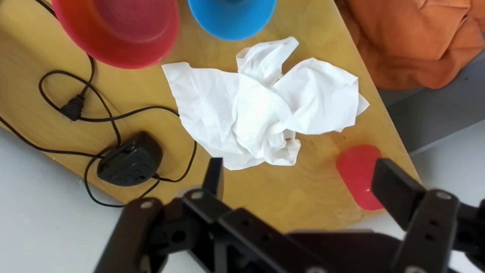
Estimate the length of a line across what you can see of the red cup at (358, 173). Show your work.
Real span ≈ 9.8 cm
Edge pixels: (358, 145), (360, 207)
Span in pixels = √((360 - 358)² + (207 - 145)²) = 62 px
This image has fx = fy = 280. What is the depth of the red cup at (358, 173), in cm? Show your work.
Distance from the camera = focal length · real span / span in pixels = 280 · 9.8 / 62 = 44.3 cm
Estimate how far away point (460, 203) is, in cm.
11.3
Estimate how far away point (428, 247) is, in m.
0.078
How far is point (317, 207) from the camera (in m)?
0.559
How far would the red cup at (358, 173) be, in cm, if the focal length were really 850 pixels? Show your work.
Distance from the camera = focal length · real span / span in pixels = 850 · 9.8 / 62 = 134.4 cm
